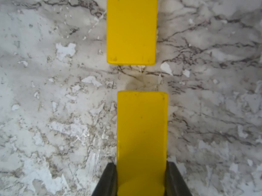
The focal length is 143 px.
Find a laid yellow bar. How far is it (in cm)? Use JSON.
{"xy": [132, 15], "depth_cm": 8.1}
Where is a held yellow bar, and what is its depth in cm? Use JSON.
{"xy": [142, 128], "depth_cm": 7.8}
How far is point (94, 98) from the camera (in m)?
0.10
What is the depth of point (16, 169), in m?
0.12
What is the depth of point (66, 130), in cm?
10.9
